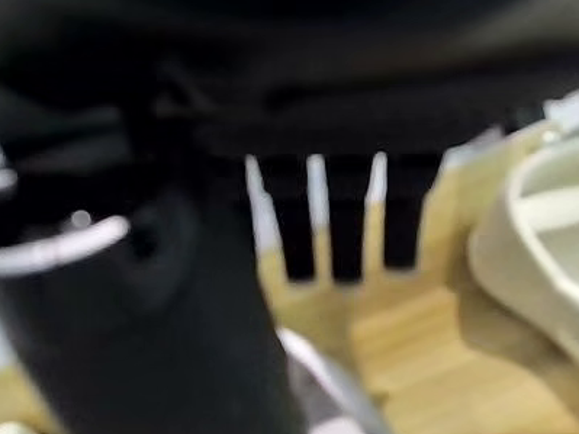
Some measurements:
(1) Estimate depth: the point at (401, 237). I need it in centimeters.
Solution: 12.2 centimeters
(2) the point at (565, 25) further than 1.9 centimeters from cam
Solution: yep
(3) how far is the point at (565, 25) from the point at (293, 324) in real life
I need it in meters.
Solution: 0.201 meters
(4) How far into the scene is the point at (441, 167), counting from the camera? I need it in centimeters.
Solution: 10.5 centimeters
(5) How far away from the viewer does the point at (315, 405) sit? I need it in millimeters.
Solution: 154 millimeters
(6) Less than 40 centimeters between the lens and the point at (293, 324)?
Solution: yep
